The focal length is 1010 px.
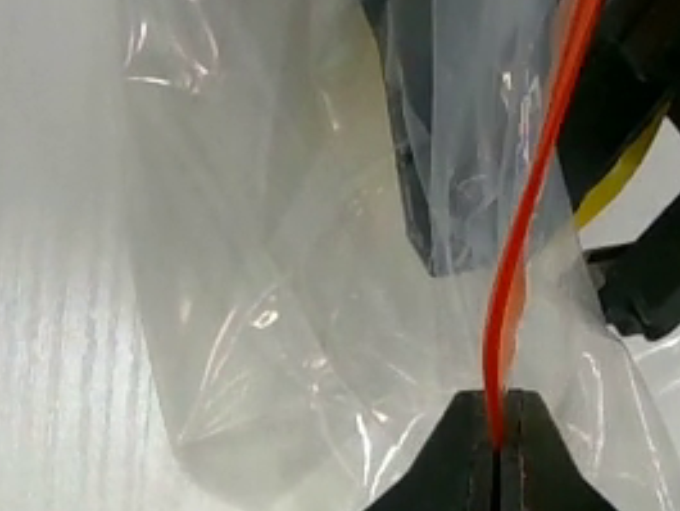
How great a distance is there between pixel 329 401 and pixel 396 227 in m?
0.043

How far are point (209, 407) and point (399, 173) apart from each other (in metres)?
0.064

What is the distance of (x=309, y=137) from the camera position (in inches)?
8.30

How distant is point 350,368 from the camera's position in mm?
228

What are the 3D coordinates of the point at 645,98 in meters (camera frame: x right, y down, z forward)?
(0.045, -0.023, 0.145)

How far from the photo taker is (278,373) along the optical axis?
22.2 cm

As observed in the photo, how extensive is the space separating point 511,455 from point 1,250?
0.110 meters

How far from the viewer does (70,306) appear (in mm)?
196

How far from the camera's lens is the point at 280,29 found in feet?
0.664

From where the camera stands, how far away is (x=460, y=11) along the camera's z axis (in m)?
0.174

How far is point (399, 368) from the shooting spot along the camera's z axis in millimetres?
229

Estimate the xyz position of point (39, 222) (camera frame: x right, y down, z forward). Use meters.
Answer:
(-0.053, -0.006, 0.190)

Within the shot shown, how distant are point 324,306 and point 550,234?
0.247ft

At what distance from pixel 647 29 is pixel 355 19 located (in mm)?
83

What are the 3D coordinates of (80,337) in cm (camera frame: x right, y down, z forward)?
(-4.8, 1.6, 19.9)

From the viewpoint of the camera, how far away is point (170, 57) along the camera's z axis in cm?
19.4

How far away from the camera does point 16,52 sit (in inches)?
7.10

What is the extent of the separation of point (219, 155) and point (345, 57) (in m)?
0.033
